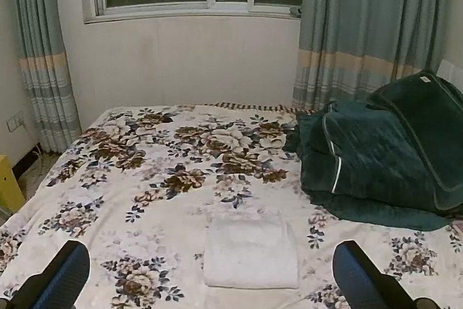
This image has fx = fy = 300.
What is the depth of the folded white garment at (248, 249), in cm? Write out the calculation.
Real size ≈ 25.5 cm
Edges: (204, 249), (297, 249)
Size in pixels = 297 − 204 = 93 px
Distance from the camera = focal length × real size ÷ size in pixels = 300 × 25.5 ÷ 93 = 82.3 cm
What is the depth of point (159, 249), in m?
0.782
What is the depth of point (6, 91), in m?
1.621
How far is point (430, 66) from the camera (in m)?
1.250
